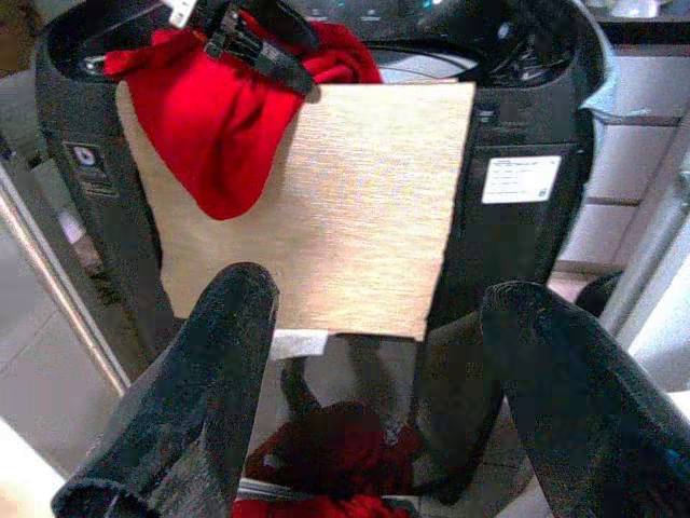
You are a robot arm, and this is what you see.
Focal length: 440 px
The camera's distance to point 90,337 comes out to 62.4 centimetres.
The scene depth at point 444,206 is 40.6 centimetres.
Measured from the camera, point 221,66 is 37.5 centimetres away.
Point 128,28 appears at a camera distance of 49.3 centimetres.
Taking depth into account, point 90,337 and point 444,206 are 53.7 centimetres apart.
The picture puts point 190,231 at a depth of 46.4 centimetres.
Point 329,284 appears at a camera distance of 47.0 centimetres.
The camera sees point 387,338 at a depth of 52.7 centimetres.
